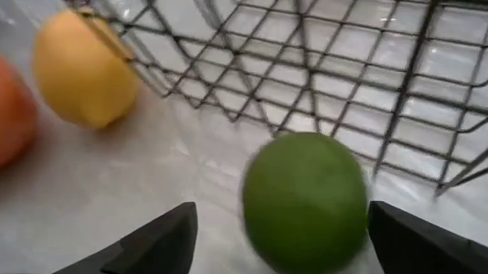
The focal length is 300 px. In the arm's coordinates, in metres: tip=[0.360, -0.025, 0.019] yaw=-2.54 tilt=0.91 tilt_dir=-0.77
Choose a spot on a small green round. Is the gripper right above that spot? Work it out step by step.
Small green round: at (305, 214)
Going straight down, the gripper lands at: (284, 215)
Error right in the image ≈ 0.009 m
Error up in the image ≈ -0.003 m
Image right, in the arm's axes = (cos(yaw), sin(yaw)) = (cos(-2.54), sin(-2.54)) = (-0.824, -0.566)
Image up, in the arm's axes = (-sin(yaw), cos(yaw)) = (0.566, -0.824)
Move = error right × image right + error up × image up = 0.009 × (-0.824, -0.566) + (-0.003) × (0.566, -0.824) = (-0.009, -0.003) m
Target = tip + move = (0.360, -0.025) + (-0.009, -0.003) = (0.351, -0.028) m
Length of the move = √((-0.009)² + (-0.003)²) = 0.009 m
Lined up (within 0.02 m)? 0.009 < 0.02, so yes
